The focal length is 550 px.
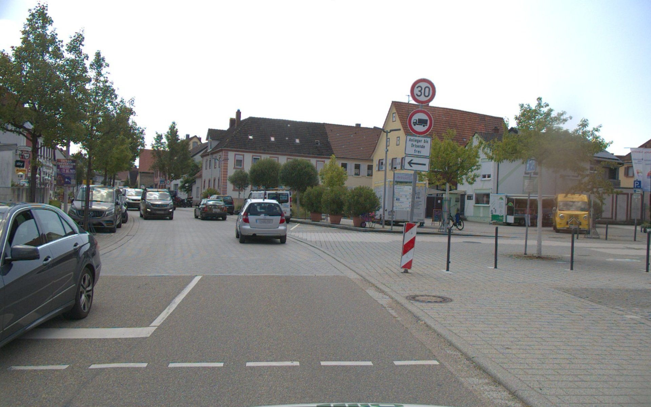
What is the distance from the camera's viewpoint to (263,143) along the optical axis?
2822 inches

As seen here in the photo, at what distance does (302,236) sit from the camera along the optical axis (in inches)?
933

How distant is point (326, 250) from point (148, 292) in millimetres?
9066

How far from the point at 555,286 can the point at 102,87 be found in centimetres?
1905

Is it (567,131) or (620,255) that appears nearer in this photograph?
(567,131)

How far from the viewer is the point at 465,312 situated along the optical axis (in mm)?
7741

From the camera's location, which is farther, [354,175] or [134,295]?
[354,175]

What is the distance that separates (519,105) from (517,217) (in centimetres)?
3042

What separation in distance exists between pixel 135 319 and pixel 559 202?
3497cm

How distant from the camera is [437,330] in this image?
268 inches

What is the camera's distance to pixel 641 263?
1639cm

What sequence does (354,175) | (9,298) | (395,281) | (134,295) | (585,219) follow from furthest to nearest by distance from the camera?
(354,175), (585,219), (395,281), (134,295), (9,298)

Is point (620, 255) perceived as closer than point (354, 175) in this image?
Yes

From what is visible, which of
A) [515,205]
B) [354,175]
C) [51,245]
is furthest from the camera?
[354,175]

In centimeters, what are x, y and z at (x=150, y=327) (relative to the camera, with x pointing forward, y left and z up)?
(650, 215, -144)

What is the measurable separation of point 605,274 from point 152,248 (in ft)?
42.4

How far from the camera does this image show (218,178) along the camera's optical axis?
71.3 meters

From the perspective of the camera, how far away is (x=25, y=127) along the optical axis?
14845mm

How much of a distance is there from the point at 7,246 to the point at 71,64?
11.0 m

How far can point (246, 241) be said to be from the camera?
20.5 m

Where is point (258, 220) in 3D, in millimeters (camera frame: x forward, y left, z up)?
(19743, 2611, -703)

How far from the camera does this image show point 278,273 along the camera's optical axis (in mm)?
11661

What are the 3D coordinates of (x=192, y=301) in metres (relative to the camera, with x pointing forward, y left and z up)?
(8.25, 2.09, -1.45)
